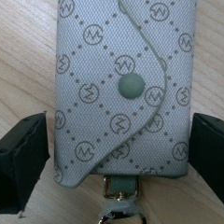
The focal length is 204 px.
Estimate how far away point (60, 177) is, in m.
0.088
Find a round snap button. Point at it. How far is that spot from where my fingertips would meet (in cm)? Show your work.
Where the fingertips would meet: pixel (117, 123), depth ≈ 11.2 cm
Round snap button: pixel (123, 88), depth ≈ 8.2 cm
Forward = object depth − fingertip depth = 8.2 − 11.2 = -3.0 cm
Right of the fingertips ≈ 0.0 cm
Down from the fingertips ≈ -1.6 cm
Distance = √(forward² + right² + down²) = √((-3.0)² + 0.0² + (-1.6)²) = 3.4 cm
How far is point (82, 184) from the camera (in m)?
0.110
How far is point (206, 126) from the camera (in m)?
0.076
